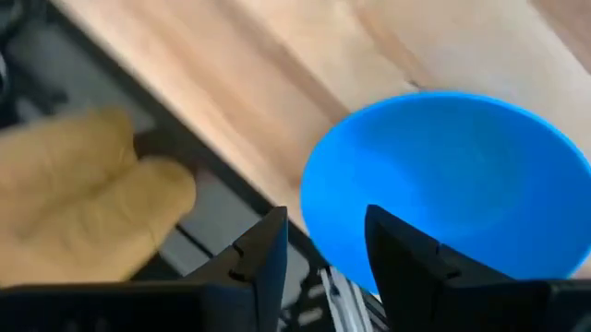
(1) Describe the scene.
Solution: A blue bowl sits near the edge of a light wooden surface, with two black gripper jaws in front of it. On the left is a blurry tan, rounded object over a darker grey and black area.
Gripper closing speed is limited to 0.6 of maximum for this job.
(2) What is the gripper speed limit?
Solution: 0.6 of maximum
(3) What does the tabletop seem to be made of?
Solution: Light-coloured wood
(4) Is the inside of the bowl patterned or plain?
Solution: The inside is plain and smooth, with no visible pattern.
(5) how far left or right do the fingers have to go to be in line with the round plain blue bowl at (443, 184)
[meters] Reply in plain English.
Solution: Around 0.073 m right.
